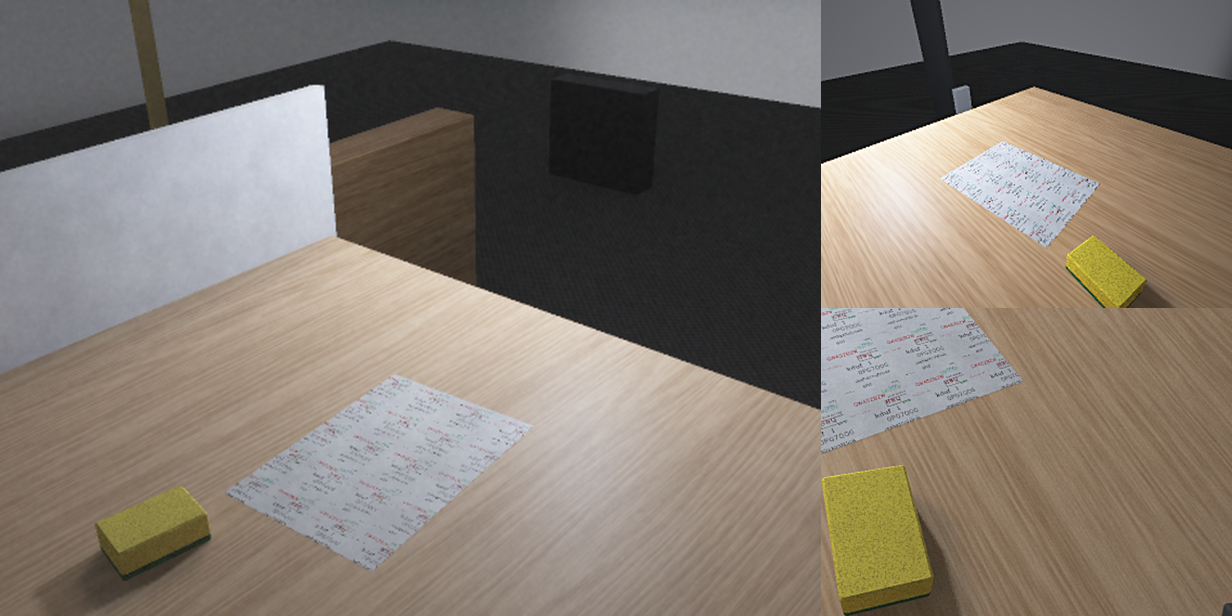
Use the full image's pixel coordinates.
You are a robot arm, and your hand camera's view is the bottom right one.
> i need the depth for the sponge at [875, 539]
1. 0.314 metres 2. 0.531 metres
1
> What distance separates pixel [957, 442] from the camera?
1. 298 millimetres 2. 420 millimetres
2
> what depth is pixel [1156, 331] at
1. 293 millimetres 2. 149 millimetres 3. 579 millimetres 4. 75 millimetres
3
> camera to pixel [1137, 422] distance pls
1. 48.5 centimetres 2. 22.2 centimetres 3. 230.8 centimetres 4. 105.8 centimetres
1
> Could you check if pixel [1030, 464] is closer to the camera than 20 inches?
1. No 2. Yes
2
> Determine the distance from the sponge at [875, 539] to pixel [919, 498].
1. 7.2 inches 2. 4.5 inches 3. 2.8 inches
3
